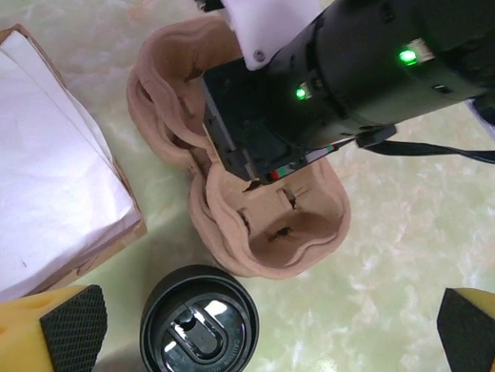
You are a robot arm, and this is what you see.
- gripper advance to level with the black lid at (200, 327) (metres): 0.106
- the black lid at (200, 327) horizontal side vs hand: left
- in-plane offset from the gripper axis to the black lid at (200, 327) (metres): left by 0.051 / down by 0.159
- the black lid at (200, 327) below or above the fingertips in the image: below
